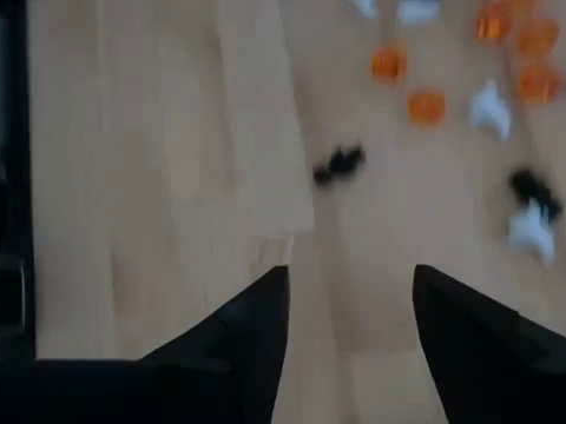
The span of the orange pumpkin at column 426, row 99 from edge to edge is 2.2 centimeters.
A straight line from the white ghost at column 489, row 110 to the orange pumpkin at column 426, row 99 would be 3.8 centimeters long.
